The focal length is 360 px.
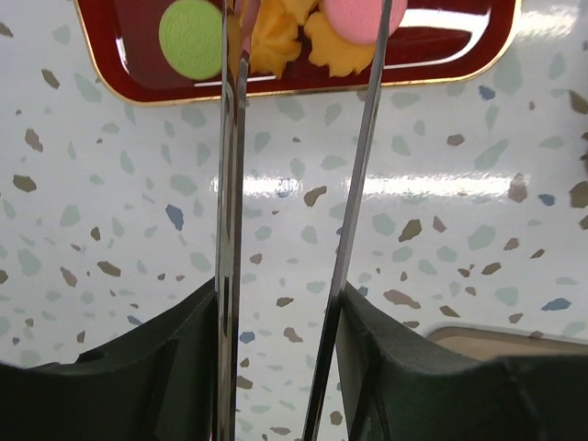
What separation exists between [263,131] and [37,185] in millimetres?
188

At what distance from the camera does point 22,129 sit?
259 mm

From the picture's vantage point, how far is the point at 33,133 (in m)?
0.260

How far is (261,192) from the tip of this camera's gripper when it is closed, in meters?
0.122

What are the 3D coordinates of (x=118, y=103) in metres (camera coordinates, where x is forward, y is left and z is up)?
(0.243, 0.125, 0.082)

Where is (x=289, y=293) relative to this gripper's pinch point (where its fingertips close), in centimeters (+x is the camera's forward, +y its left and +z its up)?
(14.5, 0.0, -3.3)

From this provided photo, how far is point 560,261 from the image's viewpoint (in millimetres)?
255

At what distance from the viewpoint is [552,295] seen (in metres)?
0.267

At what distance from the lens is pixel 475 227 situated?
0.824 feet

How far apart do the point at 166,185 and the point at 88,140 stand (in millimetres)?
63

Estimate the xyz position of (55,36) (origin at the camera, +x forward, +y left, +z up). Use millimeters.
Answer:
(230, 158, 121)

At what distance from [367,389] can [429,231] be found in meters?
0.199

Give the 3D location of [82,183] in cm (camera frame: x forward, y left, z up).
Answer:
(27.2, 16.7, 3.1)

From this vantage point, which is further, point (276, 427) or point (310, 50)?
point (276, 427)

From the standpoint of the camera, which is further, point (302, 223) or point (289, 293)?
point (289, 293)

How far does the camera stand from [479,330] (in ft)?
0.936

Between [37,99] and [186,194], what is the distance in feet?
0.398

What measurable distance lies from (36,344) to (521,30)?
478mm

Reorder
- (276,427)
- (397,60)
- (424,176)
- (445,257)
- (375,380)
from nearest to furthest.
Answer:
(375,380) → (397,60) → (424,176) → (445,257) → (276,427)

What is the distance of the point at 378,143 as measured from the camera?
0.771 ft

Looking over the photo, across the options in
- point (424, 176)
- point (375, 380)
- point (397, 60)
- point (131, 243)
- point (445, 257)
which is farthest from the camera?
point (131, 243)

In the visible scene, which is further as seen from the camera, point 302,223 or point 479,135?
point 302,223

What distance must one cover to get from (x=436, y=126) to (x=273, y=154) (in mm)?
108

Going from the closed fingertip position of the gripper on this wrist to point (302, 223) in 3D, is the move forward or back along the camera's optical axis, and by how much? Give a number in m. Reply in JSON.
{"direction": "forward", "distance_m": 0.117}

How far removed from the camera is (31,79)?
24.3 cm

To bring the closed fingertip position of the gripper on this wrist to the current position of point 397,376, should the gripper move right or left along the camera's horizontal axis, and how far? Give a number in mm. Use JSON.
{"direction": "right", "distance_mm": 23}

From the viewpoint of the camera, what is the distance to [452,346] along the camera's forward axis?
11.26 inches
